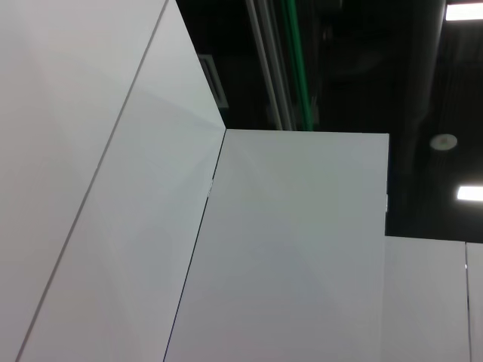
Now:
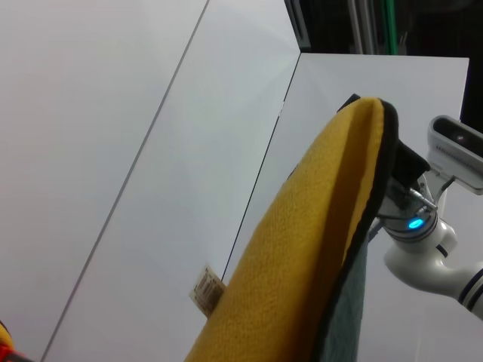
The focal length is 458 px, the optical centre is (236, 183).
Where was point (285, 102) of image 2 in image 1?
[214, 180]
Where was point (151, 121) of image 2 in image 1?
[68, 231]
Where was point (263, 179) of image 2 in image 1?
[196, 266]
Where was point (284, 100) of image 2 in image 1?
[212, 179]
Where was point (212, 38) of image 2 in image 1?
[136, 128]
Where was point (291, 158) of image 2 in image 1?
[224, 241]
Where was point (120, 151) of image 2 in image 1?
[31, 273]
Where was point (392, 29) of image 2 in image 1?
[303, 91]
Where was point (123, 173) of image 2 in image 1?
[35, 299]
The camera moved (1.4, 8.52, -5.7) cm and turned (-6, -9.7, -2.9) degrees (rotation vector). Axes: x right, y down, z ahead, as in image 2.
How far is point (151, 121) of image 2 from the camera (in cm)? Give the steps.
In image 1: (68, 231)
Lens distortion: small
With the camera's turn undone = (68, 231) rotated by (6, 9.7, 2.9) degrees = (151, 175)
Parallax in y = 175 - 121 = 54 px
Pixels from centre = 175 - 183 = -8 px
Depth = (focal length * move down - pixels from centre * move ahead) / parallax = (458 * 8.52 - (-8) * (-5.7)) / 54 = (3902.16 - 45.6) / 54 = 3856.56 / 54 = 71.4 cm
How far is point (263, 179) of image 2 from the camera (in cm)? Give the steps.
In image 1: (196, 266)
Lens distortion: small
With the camera's turn undone = (196, 266) rotated by (6, 9.7, 2.9) degrees = (271, 217)
Parallax in y = 217 - 179 = 38 px
Pixels from centre = 217 - 183 = 34 px
Depth = (focal length * move down - pixels from centre * move ahead) / parallax = (458 * 8.52 - 34 * (-5.7)) / 38 = (3902.16 - (-193.8)) / 38 = 4095.96 / 38 = 107.8 cm
